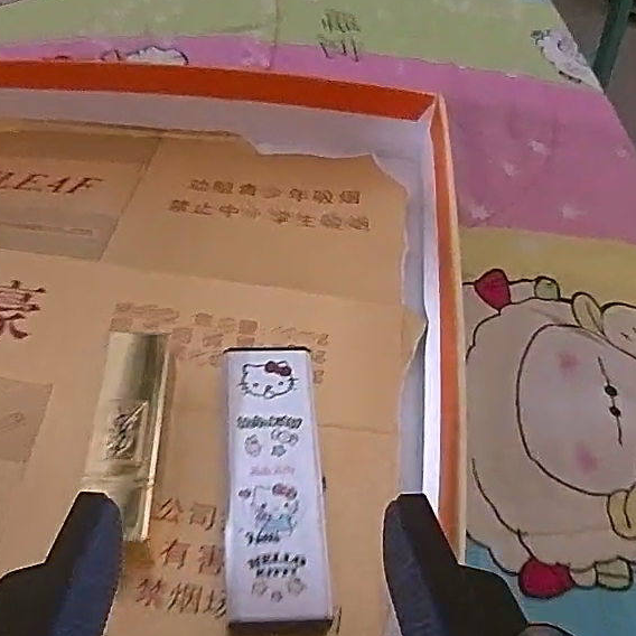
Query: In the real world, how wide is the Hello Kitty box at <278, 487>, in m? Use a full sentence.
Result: To fit around the Hello Kitty box at <278, 487>, the fingers should spread 0.024 m.
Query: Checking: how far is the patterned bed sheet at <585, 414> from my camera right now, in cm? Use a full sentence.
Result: From the viewpoint of this photo, the patterned bed sheet at <585, 414> is 20.0 cm away.
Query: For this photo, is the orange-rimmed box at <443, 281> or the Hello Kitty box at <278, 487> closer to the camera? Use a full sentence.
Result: For the orange-rimmed box at <443, 281> versus the Hello Kitty box at <278, 487>, closer to the camera is the Hello Kitty box.
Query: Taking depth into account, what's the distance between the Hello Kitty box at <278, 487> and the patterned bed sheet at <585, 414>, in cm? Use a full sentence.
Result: The Hello Kitty box at <278, 487> and the patterned bed sheet at <585, 414> are 10.4 cm apart.
